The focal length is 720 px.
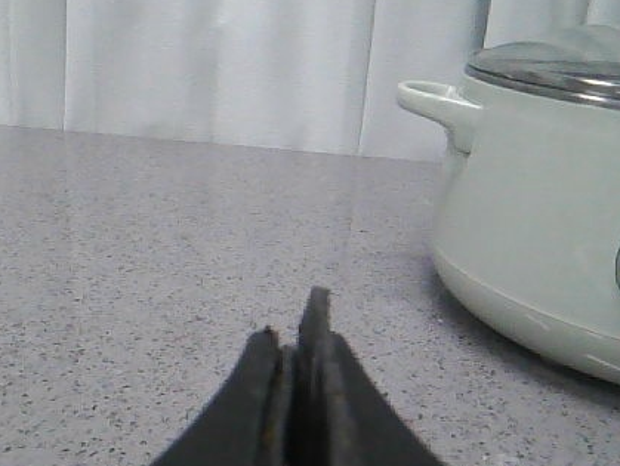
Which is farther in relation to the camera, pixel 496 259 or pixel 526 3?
pixel 526 3

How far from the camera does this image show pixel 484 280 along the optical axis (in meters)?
0.35

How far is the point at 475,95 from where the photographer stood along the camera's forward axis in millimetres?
367

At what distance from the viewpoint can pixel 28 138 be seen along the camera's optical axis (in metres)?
0.73

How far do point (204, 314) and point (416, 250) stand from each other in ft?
0.59

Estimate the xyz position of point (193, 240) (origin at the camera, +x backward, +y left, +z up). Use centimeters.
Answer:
(-49.4, 8.0, -0.5)

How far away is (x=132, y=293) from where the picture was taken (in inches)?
15.87

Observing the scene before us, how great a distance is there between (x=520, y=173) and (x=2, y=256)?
0.30 metres

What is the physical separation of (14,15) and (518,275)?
0.60 metres

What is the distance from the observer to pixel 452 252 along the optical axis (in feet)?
1.25

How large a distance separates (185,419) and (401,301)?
169mm

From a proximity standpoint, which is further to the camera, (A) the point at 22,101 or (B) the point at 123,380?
(A) the point at 22,101

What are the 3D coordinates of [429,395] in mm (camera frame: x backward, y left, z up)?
(-326, -53, -73)

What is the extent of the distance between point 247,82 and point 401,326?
44.0 centimetres

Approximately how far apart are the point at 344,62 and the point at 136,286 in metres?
0.42

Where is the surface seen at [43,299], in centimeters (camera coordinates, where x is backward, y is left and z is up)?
(-38.8, 14.2, -3.5)

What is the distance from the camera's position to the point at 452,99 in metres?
0.36

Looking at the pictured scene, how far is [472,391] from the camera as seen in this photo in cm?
33.3

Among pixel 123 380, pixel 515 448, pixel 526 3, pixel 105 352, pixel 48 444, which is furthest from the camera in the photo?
pixel 526 3

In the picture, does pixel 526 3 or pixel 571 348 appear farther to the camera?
pixel 526 3

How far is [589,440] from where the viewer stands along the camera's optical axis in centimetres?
30.5

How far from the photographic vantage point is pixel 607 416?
12.73 inches

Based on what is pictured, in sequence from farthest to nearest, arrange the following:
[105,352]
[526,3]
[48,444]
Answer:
1. [526,3]
2. [105,352]
3. [48,444]
